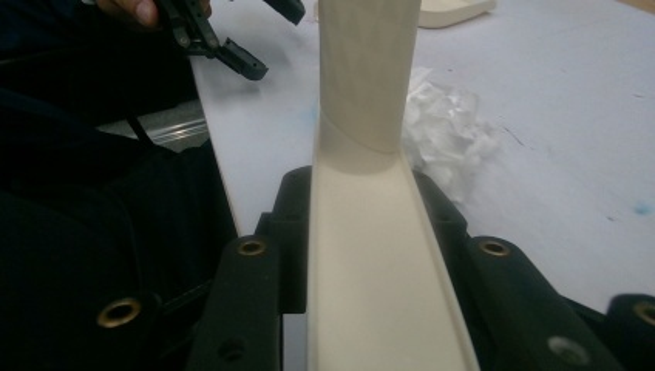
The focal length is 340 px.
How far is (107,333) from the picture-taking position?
5.5 cm

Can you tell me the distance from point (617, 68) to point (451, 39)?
5.92 inches

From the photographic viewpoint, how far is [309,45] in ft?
1.16

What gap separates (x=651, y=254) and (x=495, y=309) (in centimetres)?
19.5

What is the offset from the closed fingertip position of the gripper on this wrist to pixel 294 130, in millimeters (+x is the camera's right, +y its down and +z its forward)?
(-34, -49, 152)

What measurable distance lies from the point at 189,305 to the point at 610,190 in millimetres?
256

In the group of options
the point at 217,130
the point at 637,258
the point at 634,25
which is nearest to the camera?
the point at 637,258

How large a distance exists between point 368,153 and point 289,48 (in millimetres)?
295

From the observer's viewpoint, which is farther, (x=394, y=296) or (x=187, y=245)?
(x=187, y=245)

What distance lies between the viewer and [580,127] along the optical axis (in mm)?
255

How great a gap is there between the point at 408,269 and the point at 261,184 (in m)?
0.17

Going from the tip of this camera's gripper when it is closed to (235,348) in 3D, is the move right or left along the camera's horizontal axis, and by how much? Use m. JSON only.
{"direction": "left", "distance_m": 0.023}

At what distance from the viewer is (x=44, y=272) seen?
18.2 centimetres

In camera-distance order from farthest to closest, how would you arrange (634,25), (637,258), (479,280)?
1. (634,25)
2. (637,258)
3. (479,280)

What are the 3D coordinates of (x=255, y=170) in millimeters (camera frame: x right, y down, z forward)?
(-50, -10, 237)

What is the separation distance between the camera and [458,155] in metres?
0.22

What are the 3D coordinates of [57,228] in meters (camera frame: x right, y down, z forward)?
(-0.168, 0.027, 0.208)

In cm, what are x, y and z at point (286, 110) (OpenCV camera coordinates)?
(-3.4, -6.3, 28.2)

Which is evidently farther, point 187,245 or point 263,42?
point 263,42

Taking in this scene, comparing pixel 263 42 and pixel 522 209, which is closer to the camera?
pixel 522 209

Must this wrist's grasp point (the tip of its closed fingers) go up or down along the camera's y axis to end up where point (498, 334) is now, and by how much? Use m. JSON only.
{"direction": "down", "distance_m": 0.018}

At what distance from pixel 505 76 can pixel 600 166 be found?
0.388 ft

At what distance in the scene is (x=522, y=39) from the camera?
352 millimetres

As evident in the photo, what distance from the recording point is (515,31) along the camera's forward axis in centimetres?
36.3

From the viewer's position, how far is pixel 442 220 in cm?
8.5

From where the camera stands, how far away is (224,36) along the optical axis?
37.7cm

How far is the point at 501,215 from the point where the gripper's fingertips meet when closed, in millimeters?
133
